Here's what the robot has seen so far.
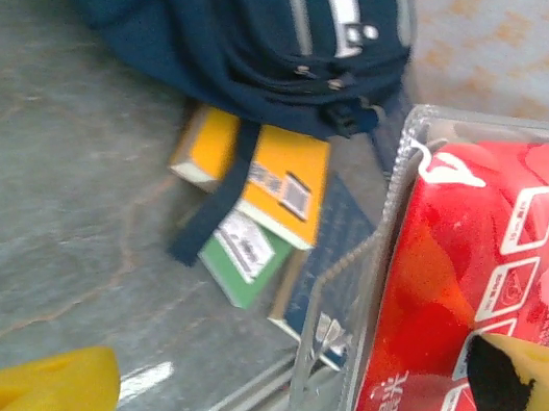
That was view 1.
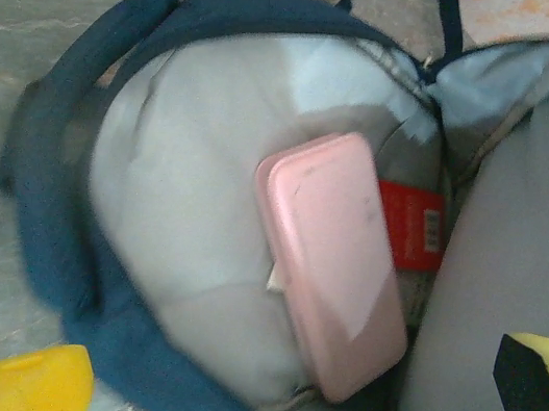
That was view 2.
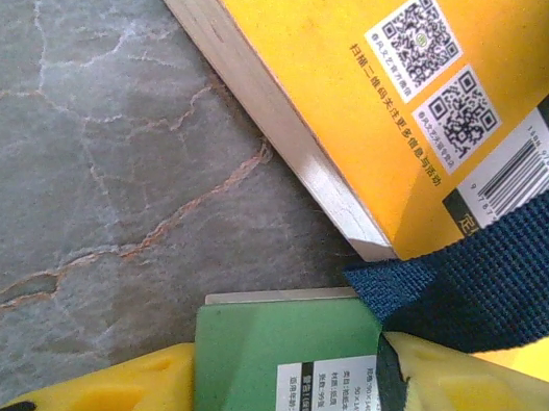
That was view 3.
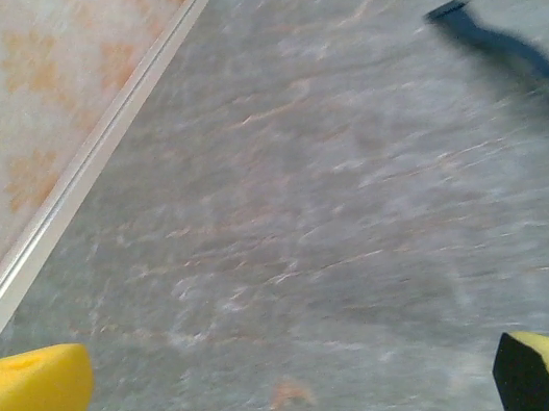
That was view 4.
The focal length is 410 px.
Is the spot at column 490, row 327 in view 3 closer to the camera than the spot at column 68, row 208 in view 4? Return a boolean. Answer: true
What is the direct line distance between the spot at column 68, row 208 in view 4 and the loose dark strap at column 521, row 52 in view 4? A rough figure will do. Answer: 12 inches
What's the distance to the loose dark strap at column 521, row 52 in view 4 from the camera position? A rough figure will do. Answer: 9 inches
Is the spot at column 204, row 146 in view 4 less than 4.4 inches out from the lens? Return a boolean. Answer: false
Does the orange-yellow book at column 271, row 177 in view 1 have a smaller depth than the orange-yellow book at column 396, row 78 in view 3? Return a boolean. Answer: false
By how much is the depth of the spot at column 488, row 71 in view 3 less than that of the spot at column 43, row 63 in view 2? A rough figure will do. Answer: 6 inches
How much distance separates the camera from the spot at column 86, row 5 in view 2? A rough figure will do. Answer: 10 inches
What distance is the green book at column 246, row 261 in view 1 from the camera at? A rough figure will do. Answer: 14 inches
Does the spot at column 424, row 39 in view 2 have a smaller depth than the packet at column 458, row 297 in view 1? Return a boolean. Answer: false
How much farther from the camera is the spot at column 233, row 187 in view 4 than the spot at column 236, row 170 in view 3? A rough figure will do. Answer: 6 inches
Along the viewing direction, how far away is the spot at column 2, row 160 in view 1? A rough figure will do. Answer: 9 inches
